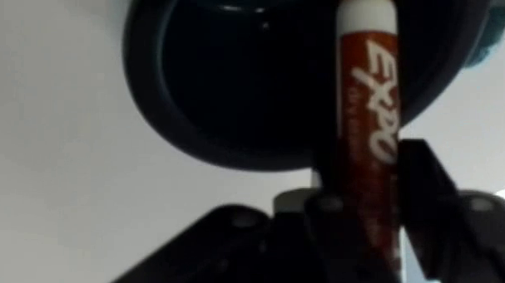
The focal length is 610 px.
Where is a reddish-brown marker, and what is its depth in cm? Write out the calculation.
Position in the image: (367, 20)
Endpoints: (338, 93), (398, 92)
Span in the image = sqrt((398 - 338)**2 + (93 - 92)**2) = 60 px
True span ~ 1.5 cm
Depth = focal length * true span / span in the image = 610 * 1.5 / 60 = 15.2 cm
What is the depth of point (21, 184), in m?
0.296
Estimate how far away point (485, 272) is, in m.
0.099
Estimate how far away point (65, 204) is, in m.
0.314
